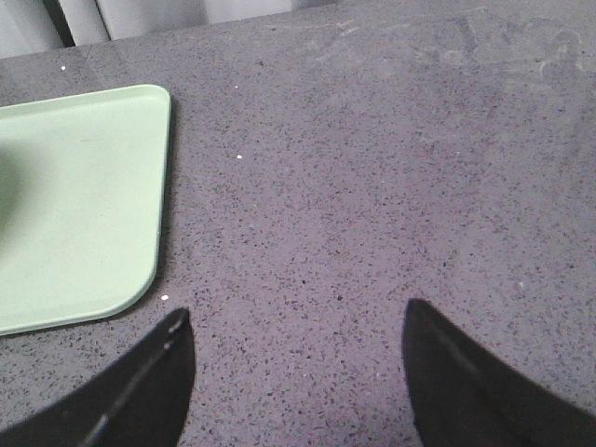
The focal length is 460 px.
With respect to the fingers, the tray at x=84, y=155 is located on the left.
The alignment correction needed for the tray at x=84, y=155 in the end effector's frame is 19.7 centimeters to the left and 2.8 centimeters down.
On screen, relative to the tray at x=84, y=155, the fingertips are lower.
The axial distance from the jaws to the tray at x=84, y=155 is 31.1 centimeters.
